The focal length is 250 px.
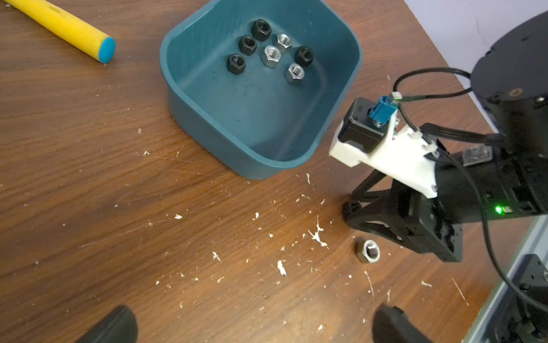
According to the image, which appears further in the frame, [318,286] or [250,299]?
[318,286]

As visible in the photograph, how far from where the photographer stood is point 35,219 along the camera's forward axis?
0.18 metres

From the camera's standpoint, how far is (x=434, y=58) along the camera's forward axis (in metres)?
0.58

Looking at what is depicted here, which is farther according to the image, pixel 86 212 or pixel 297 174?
pixel 297 174

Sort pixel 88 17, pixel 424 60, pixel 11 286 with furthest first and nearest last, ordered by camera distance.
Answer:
pixel 424 60 → pixel 88 17 → pixel 11 286

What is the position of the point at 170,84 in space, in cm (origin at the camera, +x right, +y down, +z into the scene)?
(-8.4, -6.6, 19.4)

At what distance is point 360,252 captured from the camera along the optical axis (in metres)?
0.29

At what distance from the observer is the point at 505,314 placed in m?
0.37

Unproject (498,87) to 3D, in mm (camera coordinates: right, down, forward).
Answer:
(123, -44, 149)

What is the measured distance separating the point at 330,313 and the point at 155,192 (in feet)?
0.69

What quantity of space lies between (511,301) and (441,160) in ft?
1.01

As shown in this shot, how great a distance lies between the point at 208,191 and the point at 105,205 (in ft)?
0.30

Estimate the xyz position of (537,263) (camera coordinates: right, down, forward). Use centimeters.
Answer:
(42.4, 13.8, 44.3)

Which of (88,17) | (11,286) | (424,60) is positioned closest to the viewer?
(11,286)

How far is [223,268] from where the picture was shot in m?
0.23

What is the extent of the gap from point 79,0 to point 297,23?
10.67 inches

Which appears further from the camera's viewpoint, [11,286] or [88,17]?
[88,17]

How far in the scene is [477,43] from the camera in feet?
1.83

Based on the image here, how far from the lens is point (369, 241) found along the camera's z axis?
0.983 ft

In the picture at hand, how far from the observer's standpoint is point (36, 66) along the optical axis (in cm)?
21.3

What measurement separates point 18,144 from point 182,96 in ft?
0.47

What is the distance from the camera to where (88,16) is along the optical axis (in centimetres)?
25.2

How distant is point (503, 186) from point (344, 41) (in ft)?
0.79
